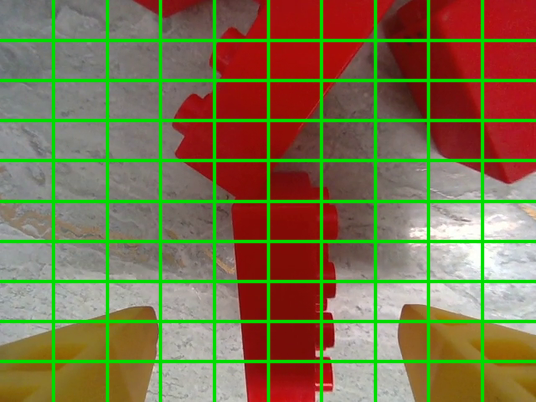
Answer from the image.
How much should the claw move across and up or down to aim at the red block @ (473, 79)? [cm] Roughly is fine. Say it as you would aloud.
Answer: four centimetres to the right, seven centimetres up
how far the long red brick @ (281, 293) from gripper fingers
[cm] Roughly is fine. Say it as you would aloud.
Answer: two centimetres
